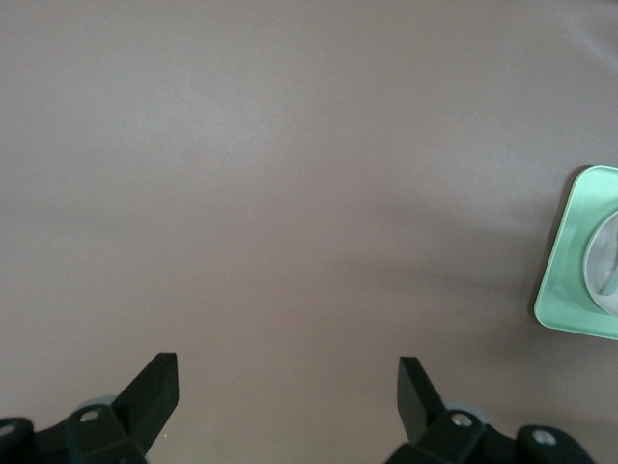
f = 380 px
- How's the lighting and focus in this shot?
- Lighting is dim and soft with a faint glare on the surface, and the image is slightly soft but usable.
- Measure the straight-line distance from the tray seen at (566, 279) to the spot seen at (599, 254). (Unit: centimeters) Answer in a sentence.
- The tray seen at (566, 279) and the spot seen at (599, 254) sit about 5.9 cm from each other.
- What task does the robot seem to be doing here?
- It's not clear from this frame; the gripper is open over a mostly bare surface and isn't holding anything visible.
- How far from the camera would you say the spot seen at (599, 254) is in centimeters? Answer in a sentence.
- The camera is separated from the spot seen at (599, 254) by 57.7 cm.
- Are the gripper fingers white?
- No, they're black.
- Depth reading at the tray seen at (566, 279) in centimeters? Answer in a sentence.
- The camera sees the tray seen at (566, 279) at a depth of 59.6 cm.
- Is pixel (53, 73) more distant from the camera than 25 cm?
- Yes.
